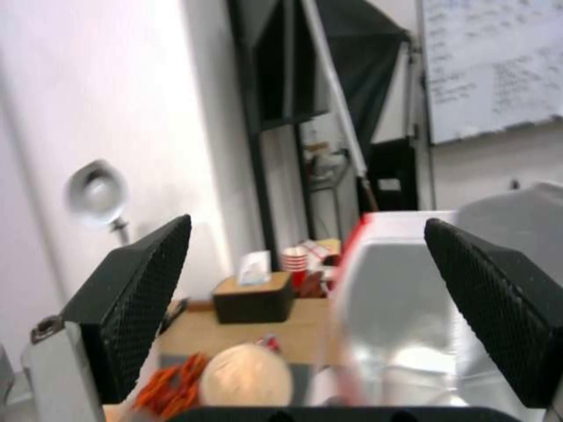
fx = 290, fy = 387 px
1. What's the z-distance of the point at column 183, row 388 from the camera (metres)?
about 0.612 m
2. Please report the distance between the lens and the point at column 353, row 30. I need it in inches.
about 44.4 in
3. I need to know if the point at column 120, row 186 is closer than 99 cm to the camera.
yes
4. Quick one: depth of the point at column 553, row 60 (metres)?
about 1.858 m
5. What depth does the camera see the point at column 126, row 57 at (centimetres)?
about 87.9 cm
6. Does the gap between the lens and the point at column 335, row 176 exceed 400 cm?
no
